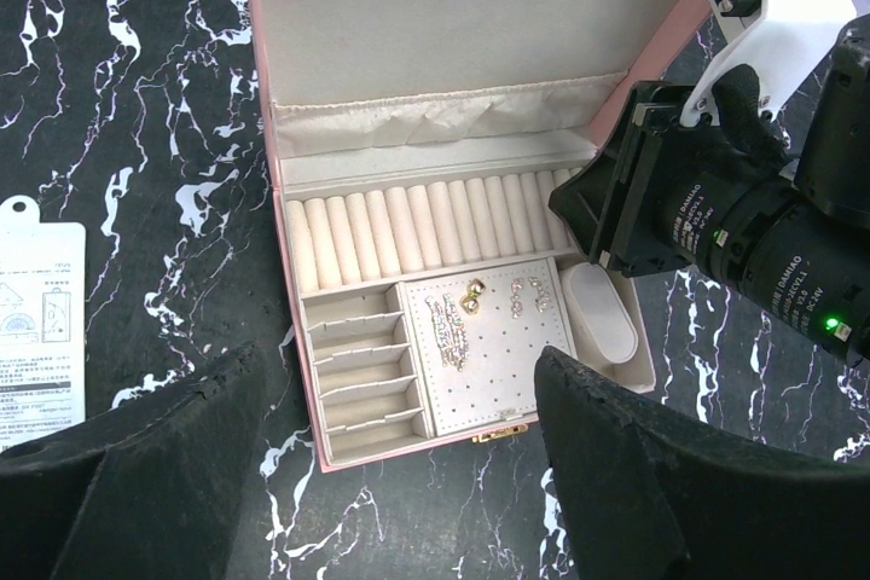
**Suppose a grasp at the current spot misses the white paper tag located at <16, 344>. Seen from the camera, which side of the white paper tag located at <16, 344> did the empty grasp land on, left or right?**
right

**From the camera's perspective, should a hand pushing the white paper tag located at <16, 344> sideways toward the gripper start on its right or left side?**
left

